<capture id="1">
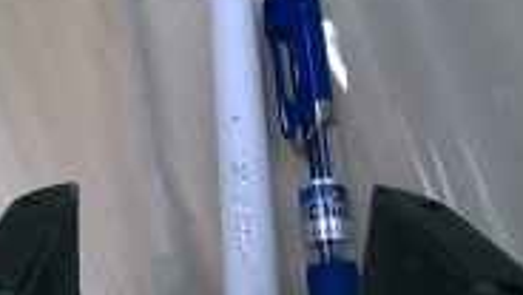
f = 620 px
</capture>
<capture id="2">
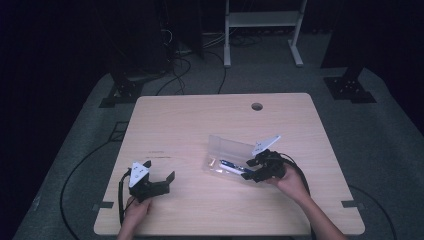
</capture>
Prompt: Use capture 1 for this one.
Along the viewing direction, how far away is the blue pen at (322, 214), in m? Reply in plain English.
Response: Its depth is about 0.149 metres.

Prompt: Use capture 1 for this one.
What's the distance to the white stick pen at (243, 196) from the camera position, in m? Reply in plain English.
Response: Roughly 0.149 metres.

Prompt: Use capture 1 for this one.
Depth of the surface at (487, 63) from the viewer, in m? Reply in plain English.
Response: It's about 0.184 metres away.

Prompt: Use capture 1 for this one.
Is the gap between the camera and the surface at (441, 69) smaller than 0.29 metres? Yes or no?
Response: yes

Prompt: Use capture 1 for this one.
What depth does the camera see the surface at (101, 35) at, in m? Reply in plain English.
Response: It's 0.186 metres away.

